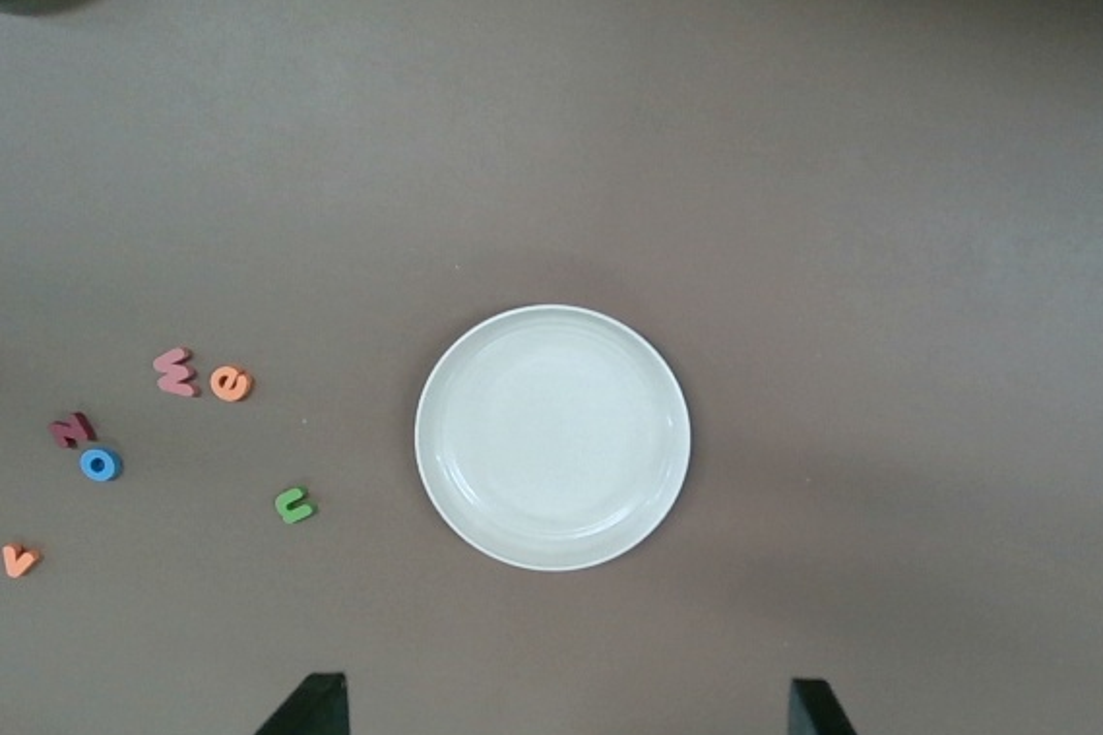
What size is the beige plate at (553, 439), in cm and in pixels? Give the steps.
Real size ≈ 20.0 cm
Opposite edges: (413, 438), (691, 438)
Size in pixels = 691 − 413 = 278 px
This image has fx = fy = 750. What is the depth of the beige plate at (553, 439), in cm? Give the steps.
Distance from the camera = focal length × real size / size in pixels = 750 × 20.0 / 278 = 54.0 cm
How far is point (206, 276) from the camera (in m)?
0.536
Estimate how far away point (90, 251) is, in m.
0.531
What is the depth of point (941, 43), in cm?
51.2
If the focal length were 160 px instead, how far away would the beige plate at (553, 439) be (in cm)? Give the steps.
Distance from the camera = focal length × real size / size in pixels = 160 × 20.0 / 278 = 11.5 cm
